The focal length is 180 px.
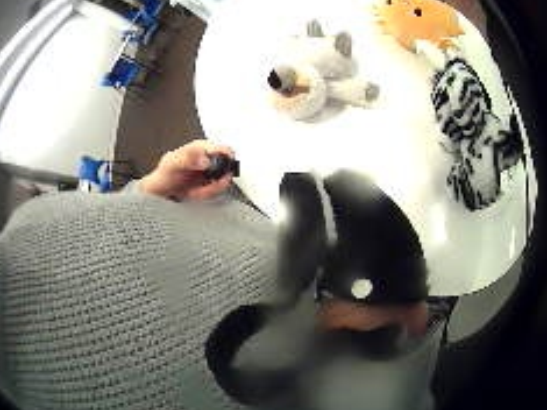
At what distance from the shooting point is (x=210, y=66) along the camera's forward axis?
34.5cm

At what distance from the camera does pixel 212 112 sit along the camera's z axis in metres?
0.33

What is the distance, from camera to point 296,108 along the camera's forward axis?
0.654 feet

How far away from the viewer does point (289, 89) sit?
0.18 metres

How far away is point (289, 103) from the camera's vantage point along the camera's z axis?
7.76 inches

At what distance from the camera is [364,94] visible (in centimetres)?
18.1

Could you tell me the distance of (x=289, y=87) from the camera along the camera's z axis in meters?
0.18

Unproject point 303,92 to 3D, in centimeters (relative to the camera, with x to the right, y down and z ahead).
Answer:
(3.9, -12.6, 18.2)

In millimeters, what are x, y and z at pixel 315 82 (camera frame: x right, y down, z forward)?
(54, -137, 178)

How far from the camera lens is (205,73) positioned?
0.35m

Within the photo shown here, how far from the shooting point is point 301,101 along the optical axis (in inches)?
7.48
